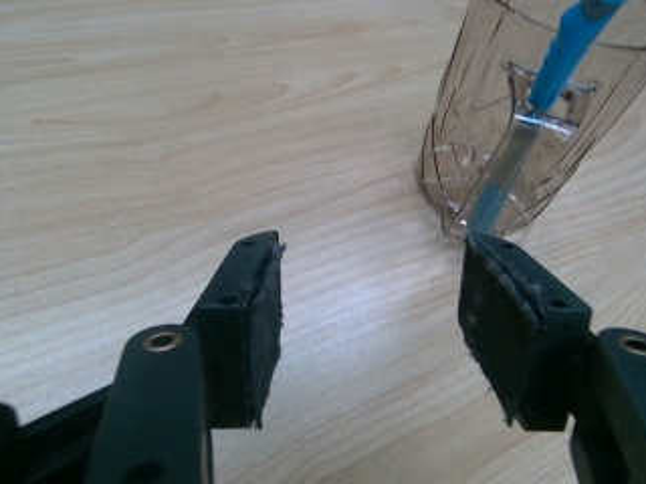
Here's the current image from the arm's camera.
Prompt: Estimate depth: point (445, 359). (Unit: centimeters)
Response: 17.5 cm.

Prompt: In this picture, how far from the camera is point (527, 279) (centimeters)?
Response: 8.0 cm.

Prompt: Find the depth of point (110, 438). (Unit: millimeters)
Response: 50 mm.

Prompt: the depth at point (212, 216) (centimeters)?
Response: 20.6 cm.

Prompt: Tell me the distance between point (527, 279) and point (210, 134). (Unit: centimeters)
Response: 20.0 cm.

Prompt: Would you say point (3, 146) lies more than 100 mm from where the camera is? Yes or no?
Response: Yes.

